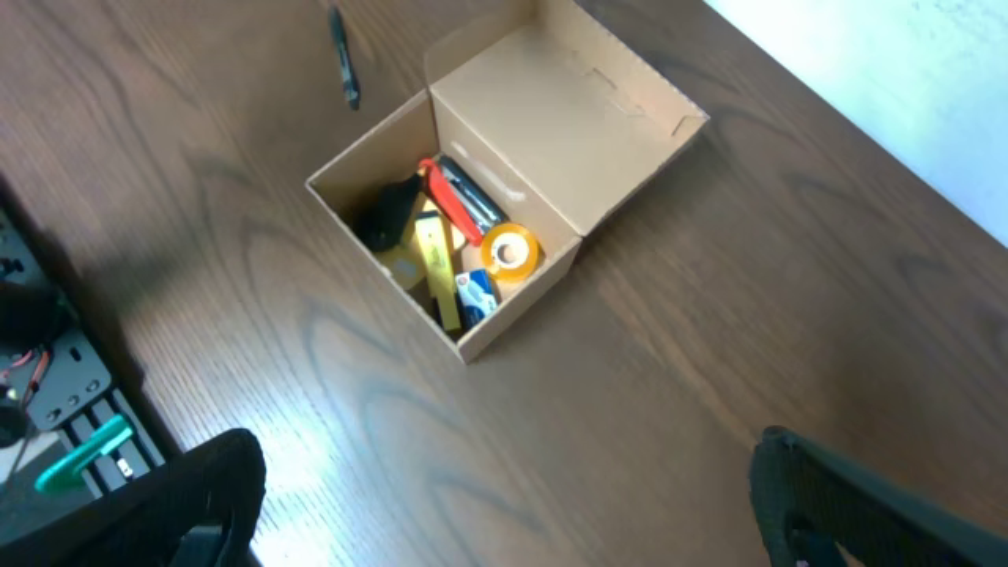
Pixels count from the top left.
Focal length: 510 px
1. Planning a pinch grasp on the yellow tape roll: how wide is it in centimeters?
5.4
2. If I'm looking through this camera, how far away is the dark pen in centimeters?
55.4
3. How far away from the viewer does the yellow tape roll sit in centimeters?
49.9
